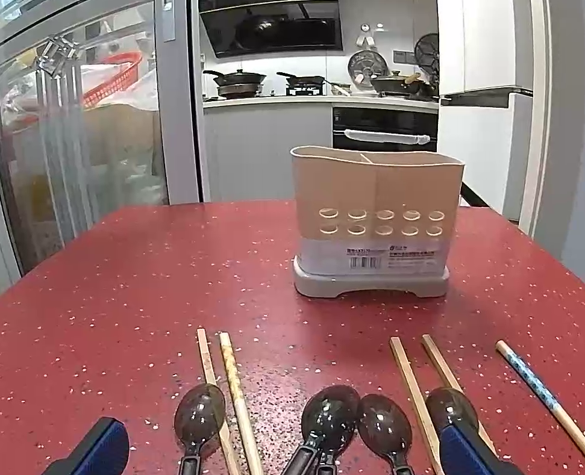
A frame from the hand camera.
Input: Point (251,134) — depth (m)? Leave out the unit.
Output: 2.102
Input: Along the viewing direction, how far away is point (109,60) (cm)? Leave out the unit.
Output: 71.3
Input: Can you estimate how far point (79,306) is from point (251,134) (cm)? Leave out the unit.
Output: 188.5
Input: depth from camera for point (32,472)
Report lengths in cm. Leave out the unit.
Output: 14.7
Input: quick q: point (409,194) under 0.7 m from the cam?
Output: yes
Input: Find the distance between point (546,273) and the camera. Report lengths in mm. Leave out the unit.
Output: 395
